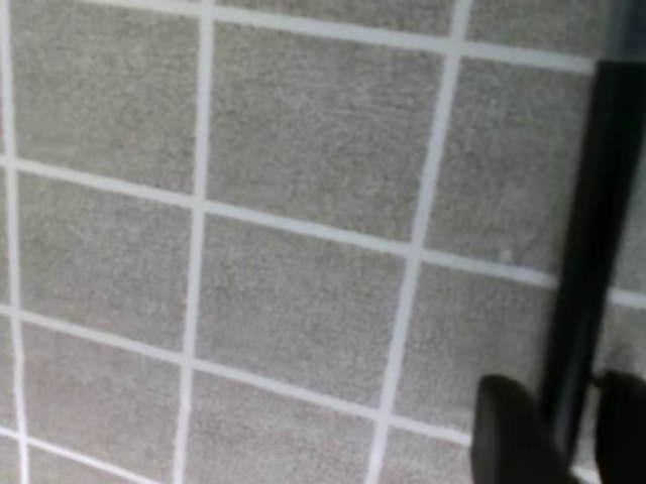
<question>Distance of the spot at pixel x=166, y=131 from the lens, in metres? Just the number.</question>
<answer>0.147</answer>
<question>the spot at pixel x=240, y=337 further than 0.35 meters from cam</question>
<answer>nope</answer>
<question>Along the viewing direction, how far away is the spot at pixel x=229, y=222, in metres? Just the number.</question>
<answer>0.151</answer>
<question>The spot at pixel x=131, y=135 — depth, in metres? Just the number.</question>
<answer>0.149</answer>
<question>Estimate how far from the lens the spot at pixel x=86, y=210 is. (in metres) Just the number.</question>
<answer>0.159</answer>
